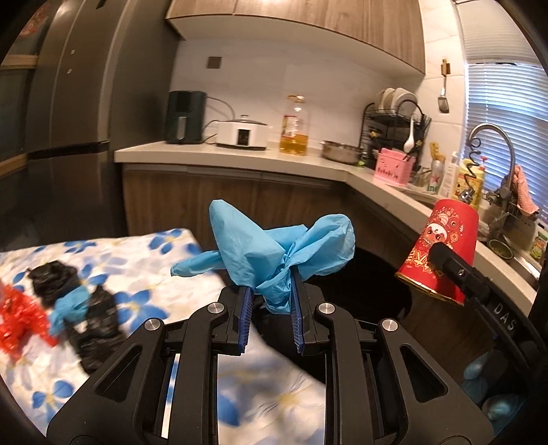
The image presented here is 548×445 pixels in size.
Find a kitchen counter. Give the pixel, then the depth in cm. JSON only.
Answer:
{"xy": [240, 158], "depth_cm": 74.6}

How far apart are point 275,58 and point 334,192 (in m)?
0.962

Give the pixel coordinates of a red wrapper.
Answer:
(17, 319)

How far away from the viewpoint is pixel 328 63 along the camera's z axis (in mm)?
1070

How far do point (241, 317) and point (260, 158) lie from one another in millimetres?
726

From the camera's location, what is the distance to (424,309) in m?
0.342

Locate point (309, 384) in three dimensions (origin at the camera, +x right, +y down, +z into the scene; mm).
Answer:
(46, 205, 193)

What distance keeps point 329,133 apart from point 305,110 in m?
0.328

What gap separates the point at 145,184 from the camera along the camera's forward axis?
29.71 inches

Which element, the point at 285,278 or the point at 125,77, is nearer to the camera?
the point at 285,278

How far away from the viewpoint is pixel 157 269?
346 mm

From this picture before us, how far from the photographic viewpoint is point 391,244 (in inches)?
20.31

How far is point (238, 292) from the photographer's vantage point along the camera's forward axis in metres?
0.090

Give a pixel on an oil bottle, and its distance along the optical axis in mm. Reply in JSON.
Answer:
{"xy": [295, 126], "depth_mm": 1031}

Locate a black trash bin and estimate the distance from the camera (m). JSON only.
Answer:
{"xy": [377, 290], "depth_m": 0.338}

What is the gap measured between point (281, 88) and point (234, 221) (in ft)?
4.306

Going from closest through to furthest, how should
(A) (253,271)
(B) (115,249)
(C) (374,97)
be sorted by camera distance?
1. (A) (253,271)
2. (B) (115,249)
3. (C) (374,97)

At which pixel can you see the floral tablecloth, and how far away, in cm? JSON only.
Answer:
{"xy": [136, 267], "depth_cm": 33.5}

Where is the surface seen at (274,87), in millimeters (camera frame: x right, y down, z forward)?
(15, -822, 1125)

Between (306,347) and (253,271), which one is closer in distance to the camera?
(306,347)

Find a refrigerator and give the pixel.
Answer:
[69,113]

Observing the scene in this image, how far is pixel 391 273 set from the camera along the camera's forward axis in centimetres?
32.2

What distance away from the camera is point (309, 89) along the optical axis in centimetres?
114.7
